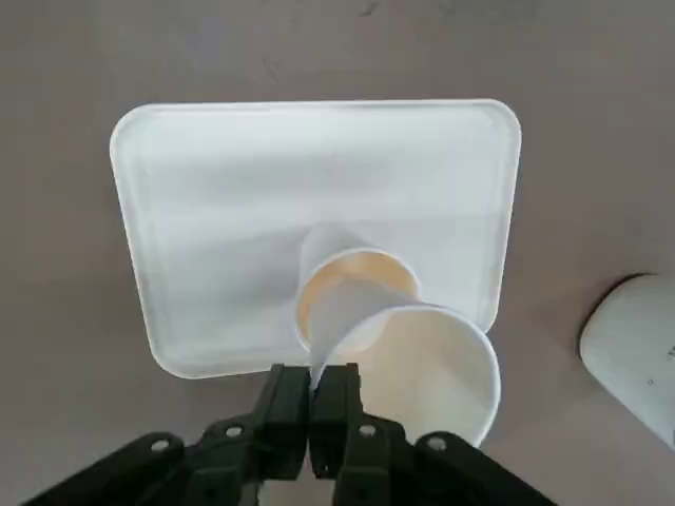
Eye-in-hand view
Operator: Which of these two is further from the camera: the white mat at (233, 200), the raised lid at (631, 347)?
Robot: The raised lid, it's more distant.
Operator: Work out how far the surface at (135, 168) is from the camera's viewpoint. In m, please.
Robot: Roughly 0.29 m from the viewpoint.
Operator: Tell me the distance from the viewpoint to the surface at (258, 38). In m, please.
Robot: Maybe 0.27 m.
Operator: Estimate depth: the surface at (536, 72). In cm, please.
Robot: Approximately 32 cm.
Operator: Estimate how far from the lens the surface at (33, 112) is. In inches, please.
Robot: Around 10 in.
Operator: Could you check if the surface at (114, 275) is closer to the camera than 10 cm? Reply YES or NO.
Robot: NO.
